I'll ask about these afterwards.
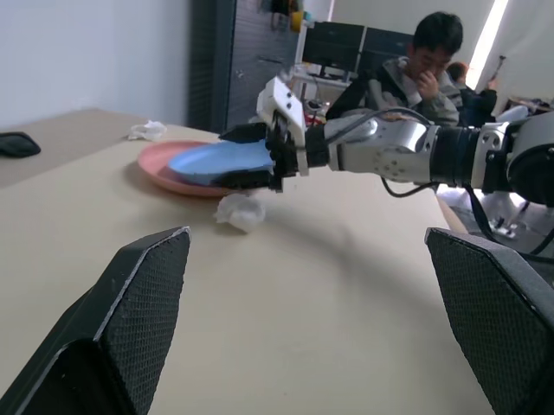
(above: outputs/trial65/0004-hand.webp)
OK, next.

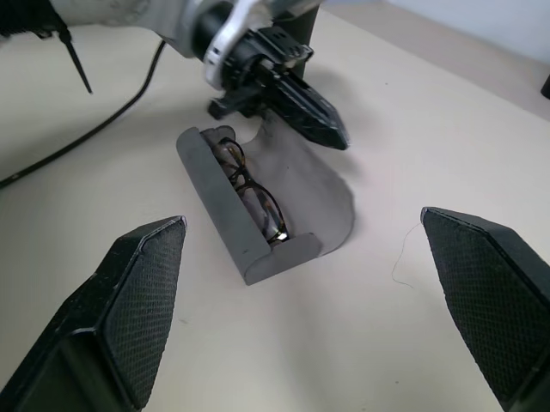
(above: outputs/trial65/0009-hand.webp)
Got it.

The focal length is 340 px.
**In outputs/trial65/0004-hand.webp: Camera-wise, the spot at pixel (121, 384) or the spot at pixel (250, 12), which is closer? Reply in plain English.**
Comparing the spot at pixel (121, 384) and the spot at pixel (250, 12), the smaller distance from the camera belongs to the spot at pixel (121, 384).

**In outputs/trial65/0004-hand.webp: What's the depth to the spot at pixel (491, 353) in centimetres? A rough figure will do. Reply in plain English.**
From where the picture was taken, the spot at pixel (491, 353) is about 7 cm away.

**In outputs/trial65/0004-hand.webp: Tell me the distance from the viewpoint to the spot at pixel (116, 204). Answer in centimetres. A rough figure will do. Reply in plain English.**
Measured from the camera, the spot at pixel (116, 204) is 43 cm away.

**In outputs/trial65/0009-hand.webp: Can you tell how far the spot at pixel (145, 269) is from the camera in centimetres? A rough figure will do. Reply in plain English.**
The z-distance from the camera to the spot at pixel (145, 269) is 7 cm.

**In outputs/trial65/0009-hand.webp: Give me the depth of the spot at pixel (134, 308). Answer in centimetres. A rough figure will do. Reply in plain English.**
Judging by eye, the spot at pixel (134, 308) is 7 cm from the camera.

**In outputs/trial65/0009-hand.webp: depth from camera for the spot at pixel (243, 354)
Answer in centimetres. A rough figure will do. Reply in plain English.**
The estimated depth of the spot at pixel (243, 354) from the camera is 19 cm.

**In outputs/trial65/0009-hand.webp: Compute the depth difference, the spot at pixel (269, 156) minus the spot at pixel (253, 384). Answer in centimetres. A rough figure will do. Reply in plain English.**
Relative to the camera, the spot at pixel (269, 156) is deeper than the spot at pixel (253, 384) by 14 cm.

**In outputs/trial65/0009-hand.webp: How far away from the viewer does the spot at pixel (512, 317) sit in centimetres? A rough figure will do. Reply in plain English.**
The z-distance from the camera to the spot at pixel (512, 317) is 6 cm.

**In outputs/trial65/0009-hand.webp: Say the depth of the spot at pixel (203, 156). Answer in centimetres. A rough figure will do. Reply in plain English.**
The spot at pixel (203, 156) has a depth from the camera of 27 cm.

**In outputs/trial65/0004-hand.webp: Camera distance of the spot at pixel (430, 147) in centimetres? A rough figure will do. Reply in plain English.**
The distance from the camera to the spot at pixel (430, 147) is 35 cm.

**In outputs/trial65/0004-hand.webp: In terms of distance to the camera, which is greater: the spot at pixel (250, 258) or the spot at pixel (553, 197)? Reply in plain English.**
Comparing the spot at pixel (553, 197) and the spot at pixel (250, 258), the more distant object is the spot at pixel (250, 258).

